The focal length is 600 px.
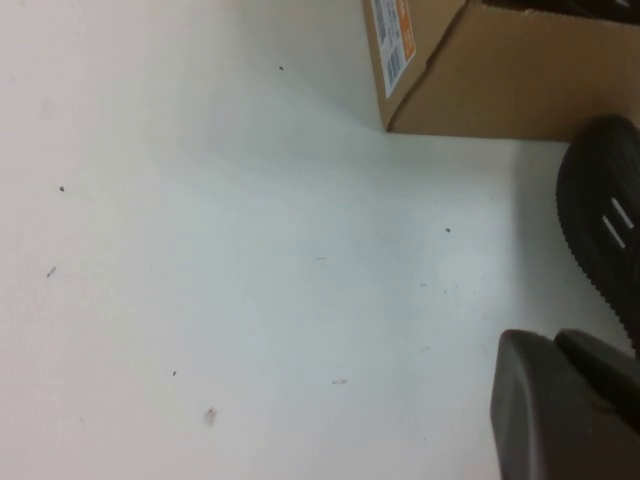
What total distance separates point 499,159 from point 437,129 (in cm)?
5.4

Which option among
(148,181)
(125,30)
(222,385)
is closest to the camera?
(222,385)

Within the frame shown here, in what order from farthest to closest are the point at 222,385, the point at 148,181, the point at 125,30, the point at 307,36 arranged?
the point at 307,36
the point at 125,30
the point at 148,181
the point at 222,385

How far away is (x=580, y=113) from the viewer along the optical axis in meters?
0.425

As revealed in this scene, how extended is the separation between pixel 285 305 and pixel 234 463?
0.092 metres

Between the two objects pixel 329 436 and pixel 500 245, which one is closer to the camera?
pixel 329 436

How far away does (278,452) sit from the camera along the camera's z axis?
328 millimetres

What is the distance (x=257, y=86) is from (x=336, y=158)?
0.242ft

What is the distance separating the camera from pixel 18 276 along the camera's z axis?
1.085 ft

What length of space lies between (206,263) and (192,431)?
3.77 inches

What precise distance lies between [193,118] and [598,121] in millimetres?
281

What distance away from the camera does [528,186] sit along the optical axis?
44.0cm

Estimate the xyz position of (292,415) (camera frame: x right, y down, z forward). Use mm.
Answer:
(-13, 90, 337)

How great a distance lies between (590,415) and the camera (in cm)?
8.0

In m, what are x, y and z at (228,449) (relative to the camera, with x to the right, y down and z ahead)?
(-0.046, 0.104, 0.323)

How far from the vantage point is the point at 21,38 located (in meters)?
0.385

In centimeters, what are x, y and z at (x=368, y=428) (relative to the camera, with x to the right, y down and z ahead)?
(3.0, 9.9, 34.5)

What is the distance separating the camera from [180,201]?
1.213 ft

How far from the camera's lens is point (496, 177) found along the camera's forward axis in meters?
0.436

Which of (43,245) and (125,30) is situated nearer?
(43,245)

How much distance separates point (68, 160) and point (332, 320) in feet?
0.602

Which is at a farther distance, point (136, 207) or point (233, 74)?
point (233, 74)

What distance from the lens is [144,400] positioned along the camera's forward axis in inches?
12.67
